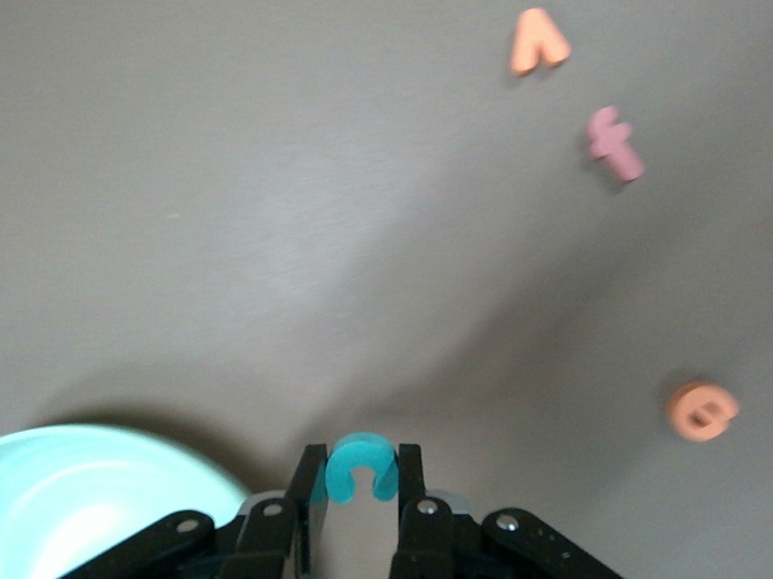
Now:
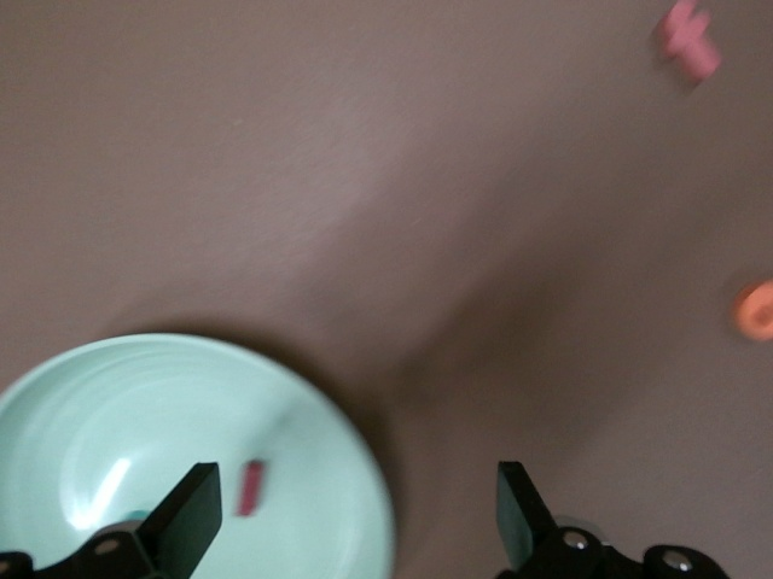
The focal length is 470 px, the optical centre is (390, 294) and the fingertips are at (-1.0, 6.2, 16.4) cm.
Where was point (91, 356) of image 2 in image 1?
[5, 449]
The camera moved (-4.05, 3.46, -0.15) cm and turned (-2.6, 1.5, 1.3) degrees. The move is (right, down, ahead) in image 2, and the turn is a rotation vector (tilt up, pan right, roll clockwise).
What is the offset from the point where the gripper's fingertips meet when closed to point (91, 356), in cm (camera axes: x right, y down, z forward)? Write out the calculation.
In image 1: (5, 449)
Lens distortion: small
With the camera's turn undone = (5, 449) rotated by (2.6, -1.5, -1.3) degrees = (-7, 438)
Shift in x = -7 - 91 = -98 px
Pixels from centre = -7 - 390 = -397 px
Depth = (focal length * move right - pixels from centre * move ahead) / shift = (470 * (-4.05) - (-397) * (-0.15)) / (-98) = (-1903.5 - 59.55) / (-98) = -1963.05 / (-98) = 20.0 cm
Right of the camera ~ -12.9 cm
Down from the camera ~ 2.7 cm
Offset = (right, down, depth) - fingertips = (-12.9, 2.7, 20.0) - (-1.0, 6.2, 16.4) = (-11.9, -3.5, 3.6) cm
Would closing now pinch that exact spot? no
